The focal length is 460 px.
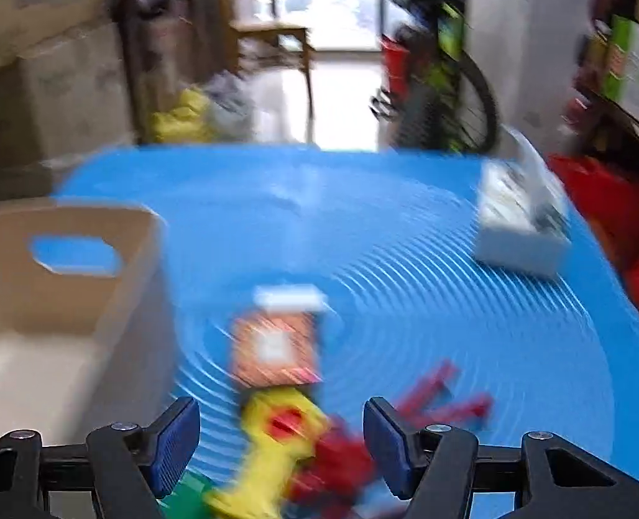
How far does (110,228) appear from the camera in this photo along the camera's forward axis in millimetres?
297

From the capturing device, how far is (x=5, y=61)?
0.698 m

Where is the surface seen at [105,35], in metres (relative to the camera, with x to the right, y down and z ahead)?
(-0.537, -0.598, 1.015)

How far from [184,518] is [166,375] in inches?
4.17

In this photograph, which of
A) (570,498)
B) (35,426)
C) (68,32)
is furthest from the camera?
(68,32)

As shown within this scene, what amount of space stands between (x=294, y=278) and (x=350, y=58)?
2.926m

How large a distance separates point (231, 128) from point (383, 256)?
1.465 m

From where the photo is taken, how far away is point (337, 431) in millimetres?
259

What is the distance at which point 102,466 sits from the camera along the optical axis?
7.2 cm

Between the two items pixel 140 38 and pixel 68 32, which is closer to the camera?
pixel 68 32

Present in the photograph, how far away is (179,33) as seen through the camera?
156.6 centimetres

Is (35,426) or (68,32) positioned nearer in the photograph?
(35,426)

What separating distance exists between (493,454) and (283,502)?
18.3 cm

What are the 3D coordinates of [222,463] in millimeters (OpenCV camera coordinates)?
(-60, 127, 265)

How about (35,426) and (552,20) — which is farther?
(552,20)

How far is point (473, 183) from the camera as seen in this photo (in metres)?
0.563

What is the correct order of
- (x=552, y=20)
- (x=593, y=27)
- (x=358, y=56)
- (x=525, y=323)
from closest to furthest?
(x=525, y=323) < (x=593, y=27) < (x=552, y=20) < (x=358, y=56)

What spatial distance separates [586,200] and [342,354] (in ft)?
3.002

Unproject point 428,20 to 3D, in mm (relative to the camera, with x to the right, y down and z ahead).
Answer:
(237, -511, 880)

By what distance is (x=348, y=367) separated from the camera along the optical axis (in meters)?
0.331

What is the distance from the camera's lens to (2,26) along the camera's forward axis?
2.173ft

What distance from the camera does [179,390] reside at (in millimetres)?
311

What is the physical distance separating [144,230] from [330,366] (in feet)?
0.531
